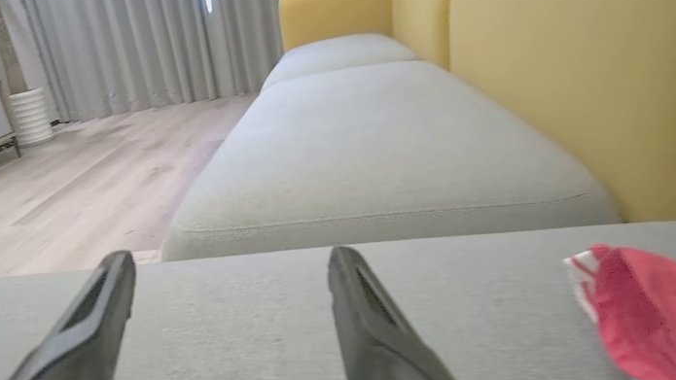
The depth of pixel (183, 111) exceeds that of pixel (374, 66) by 6 ft.
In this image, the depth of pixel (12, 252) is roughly 4 ft.
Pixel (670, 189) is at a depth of 2 ft.
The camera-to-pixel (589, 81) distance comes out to 2 ft.
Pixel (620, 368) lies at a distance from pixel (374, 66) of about 4 ft.
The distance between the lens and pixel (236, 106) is 11 ft.
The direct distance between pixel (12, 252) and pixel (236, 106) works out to 7 ft.
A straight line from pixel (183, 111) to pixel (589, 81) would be 10 ft long.
